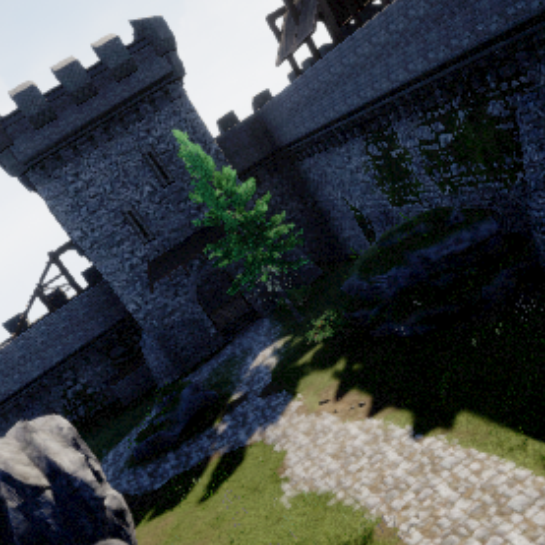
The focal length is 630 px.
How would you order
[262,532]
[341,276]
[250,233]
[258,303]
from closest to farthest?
1. [262,532]
2. [250,233]
3. [341,276]
4. [258,303]

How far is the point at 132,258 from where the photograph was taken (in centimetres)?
3824

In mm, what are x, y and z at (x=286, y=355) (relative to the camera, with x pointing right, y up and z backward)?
(704, -3984, -29482)

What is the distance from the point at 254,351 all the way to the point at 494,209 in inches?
563

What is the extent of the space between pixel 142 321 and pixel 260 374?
39.2 ft

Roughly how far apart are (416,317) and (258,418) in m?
7.36

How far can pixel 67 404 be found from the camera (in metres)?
40.8

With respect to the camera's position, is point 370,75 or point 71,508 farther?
point 370,75

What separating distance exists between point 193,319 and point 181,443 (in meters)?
13.5

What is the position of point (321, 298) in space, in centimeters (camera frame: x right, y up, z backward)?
(283, -157, -3534)

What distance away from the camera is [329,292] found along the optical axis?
35.6 m

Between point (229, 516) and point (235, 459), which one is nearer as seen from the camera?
point (229, 516)

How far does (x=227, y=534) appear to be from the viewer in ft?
56.6

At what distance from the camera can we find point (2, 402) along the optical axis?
39.4 metres

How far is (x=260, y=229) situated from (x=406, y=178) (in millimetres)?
7385

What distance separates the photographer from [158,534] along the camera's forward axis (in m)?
19.7

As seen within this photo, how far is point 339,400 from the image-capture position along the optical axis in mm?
22196

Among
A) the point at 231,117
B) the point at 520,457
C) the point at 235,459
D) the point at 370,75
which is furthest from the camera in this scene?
the point at 231,117

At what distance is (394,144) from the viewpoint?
30.0 metres

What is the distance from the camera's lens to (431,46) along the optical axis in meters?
22.9

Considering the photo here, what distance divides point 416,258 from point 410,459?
9.94m

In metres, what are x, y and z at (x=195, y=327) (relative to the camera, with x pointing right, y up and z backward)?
(-4.59, -3.56, -39.16)

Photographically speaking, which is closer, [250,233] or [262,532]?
[262,532]
